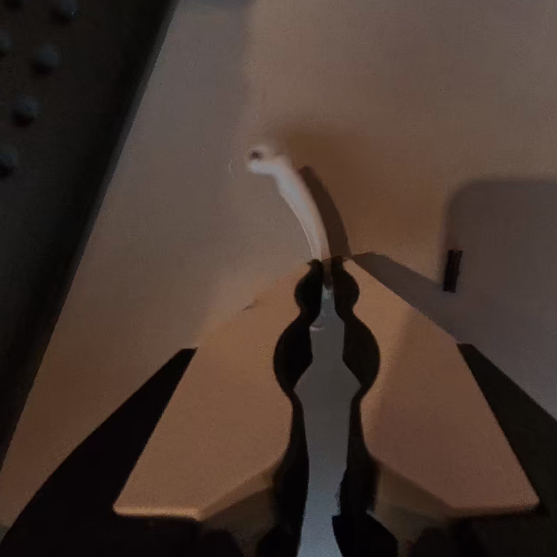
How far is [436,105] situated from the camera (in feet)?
0.543

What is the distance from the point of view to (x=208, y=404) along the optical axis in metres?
0.083

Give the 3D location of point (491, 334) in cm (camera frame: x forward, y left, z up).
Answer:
(15.1, -7.9, -2.1)

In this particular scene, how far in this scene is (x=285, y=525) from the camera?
163 mm

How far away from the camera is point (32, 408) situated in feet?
0.656

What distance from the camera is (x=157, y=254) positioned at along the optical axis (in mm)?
191

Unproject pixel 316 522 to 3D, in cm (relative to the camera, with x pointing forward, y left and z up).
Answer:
(16.2, -1.6, -9.4)

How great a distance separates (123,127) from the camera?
0.202 m

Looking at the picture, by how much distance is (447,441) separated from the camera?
0.229 ft

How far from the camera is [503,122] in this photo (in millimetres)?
158

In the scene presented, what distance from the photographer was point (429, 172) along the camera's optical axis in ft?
0.537
